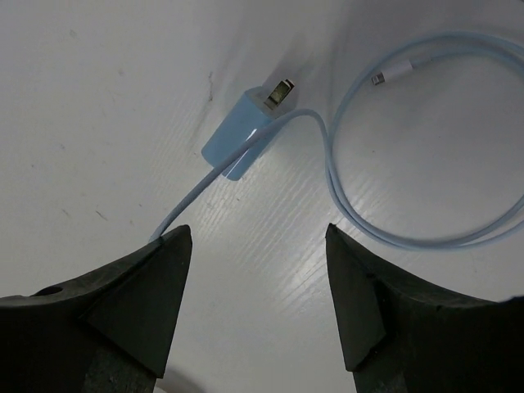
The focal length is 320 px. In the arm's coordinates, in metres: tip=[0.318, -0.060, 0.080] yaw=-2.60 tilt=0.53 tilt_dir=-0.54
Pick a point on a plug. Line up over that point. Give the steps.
Plug: at (259, 106)
Spot straight below the gripper: (290, 180)
Offset right in the image ≈ -0.008 m
Offset up in the image ≈ 0.053 m
Image right, in the arm's axes = (cos(yaw), sin(yaw)) = (cos(-2.60), sin(-2.60)) = (-0.857, -0.516)
Image up, in the arm's axes = (-sin(yaw), cos(yaw)) = (0.516, -0.857)
Move = offset right * image right + offset up * image up = -0.008 * (-0.857, -0.516) + 0.053 * (0.516, -0.857) = (0.034, -0.041) m
New position = tip + move = (0.318, -0.060) + (0.034, -0.041) = (0.352, -0.101) m
Length of the move = sqrt(0.034^2 + (-0.041)^2) = 0.053 m
Already lined up (within 0.02 m)? 0.053 >= 0.02, so no
